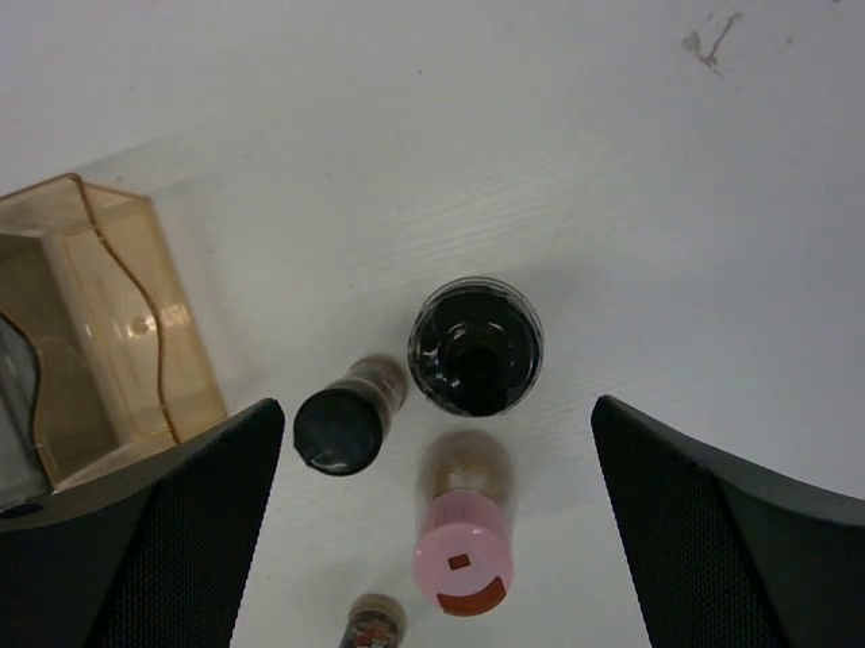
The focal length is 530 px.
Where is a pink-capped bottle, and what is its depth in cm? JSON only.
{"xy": [464, 556], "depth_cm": 23.8}
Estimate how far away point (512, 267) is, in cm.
32.6
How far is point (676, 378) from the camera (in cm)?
32.9
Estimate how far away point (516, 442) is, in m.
0.340
